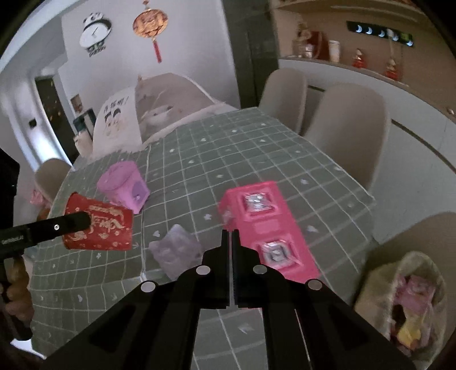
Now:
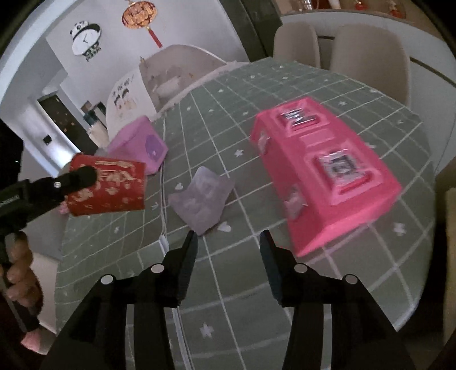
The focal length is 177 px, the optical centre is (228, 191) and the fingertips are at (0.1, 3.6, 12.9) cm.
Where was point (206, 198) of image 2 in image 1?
[178, 251]
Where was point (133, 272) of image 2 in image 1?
[116, 296]
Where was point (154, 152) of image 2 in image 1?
[138, 196]
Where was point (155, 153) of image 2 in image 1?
[139, 197]
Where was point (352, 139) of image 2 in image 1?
[292, 232]
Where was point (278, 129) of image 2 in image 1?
[239, 211]
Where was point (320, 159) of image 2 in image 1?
[262, 247]
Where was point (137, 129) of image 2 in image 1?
[127, 177]
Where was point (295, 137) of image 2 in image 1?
[250, 222]
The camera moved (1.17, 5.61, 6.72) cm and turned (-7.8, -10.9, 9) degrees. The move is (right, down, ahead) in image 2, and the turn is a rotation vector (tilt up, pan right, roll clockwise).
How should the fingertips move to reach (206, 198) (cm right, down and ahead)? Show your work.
Match in image 1: (178, 251)
Lens distortion: too large to triangulate
Depth: about 21.1 cm
Right of the camera = (x - centre x) * depth / focal length = (206 - 228) * 21.1 / 177 = -2.6 cm
Down from the camera = (y - centre y) * depth / focal length = (198 - 191) * 21.1 / 177 = 0.8 cm
Offset = (right, down, depth) - fingertips = (-2.6, 0.8, 21.1) - (0.1, 3.6, 12.9) = (-2.7, -2.8, 8.2) cm
Between the fingers? no
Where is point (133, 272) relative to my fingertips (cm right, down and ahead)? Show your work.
Match in image 1: (116, 296)
Lens distortion: too large to triangulate
Depth: about 18.6 cm
Right of the camera: about -12.3 cm
Down from the camera: about 10.4 cm
Offset = (right, down, depth) - fingertips = (-12.3, 10.4, 18.6) - (0.1, 3.6, 12.9) = (-12.4, 6.8, 5.7) cm
Between the fingers? no
